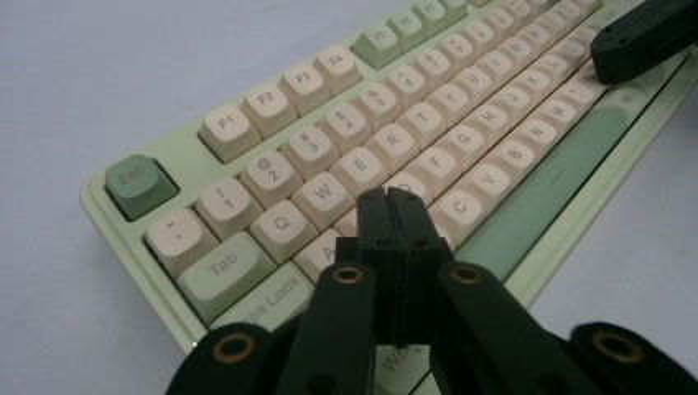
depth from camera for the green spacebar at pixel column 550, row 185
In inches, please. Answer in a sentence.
The green spacebar at pixel column 550, row 185 has a depth from the camera of 5.5 inches.

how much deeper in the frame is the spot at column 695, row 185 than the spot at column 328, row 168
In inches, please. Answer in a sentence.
Behind the spot at column 328, row 168, at a greater camera distance, sits the spot at column 695, row 185, by 1.5 inches.

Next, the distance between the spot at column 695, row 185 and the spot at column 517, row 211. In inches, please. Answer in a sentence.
The real-world distance between the spot at column 695, row 185 and the spot at column 517, row 211 is approximately 4.8 inches.

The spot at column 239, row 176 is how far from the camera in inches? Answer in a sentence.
The spot at column 239, row 176 appears at a camera distance of 5.5 inches.

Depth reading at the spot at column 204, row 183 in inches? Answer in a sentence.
Looking through the camera, the spot at column 204, row 183 is about 5.3 inches away.

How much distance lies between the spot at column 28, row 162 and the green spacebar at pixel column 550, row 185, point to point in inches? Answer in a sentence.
The distance of the spot at column 28, row 162 from the green spacebar at pixel column 550, row 185 is about 9.2 inches.

